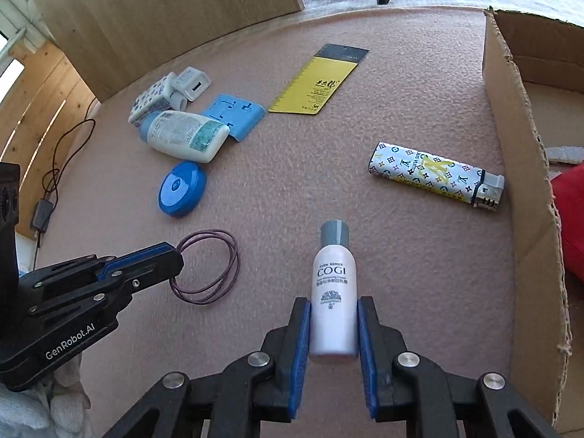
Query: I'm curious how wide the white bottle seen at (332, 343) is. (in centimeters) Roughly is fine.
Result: 2 centimeters
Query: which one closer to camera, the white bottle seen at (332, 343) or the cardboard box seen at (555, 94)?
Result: The white bottle
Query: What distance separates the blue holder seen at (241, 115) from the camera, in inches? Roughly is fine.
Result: 9 inches
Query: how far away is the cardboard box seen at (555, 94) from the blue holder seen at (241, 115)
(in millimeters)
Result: 265 millimeters
